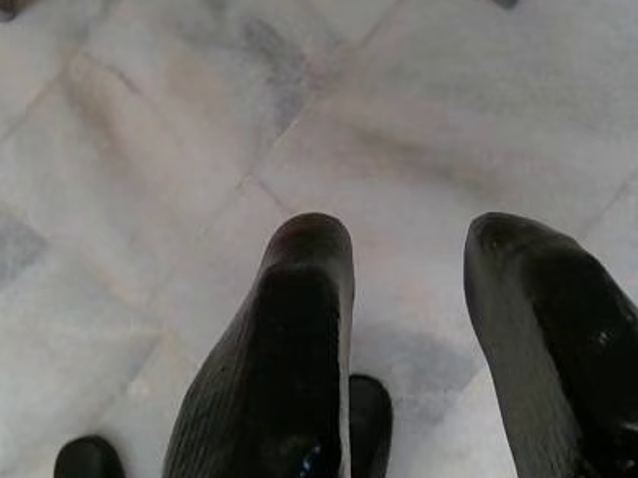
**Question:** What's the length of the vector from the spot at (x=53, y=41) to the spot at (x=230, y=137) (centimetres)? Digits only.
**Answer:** 26.6

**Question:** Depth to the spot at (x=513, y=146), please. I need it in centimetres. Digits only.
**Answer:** 68.8

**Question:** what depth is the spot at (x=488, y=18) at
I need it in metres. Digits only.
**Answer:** 0.713

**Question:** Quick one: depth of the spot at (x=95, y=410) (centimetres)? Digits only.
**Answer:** 70.2

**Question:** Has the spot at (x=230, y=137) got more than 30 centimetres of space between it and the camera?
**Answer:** Yes

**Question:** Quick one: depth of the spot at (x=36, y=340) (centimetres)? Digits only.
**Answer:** 72.6

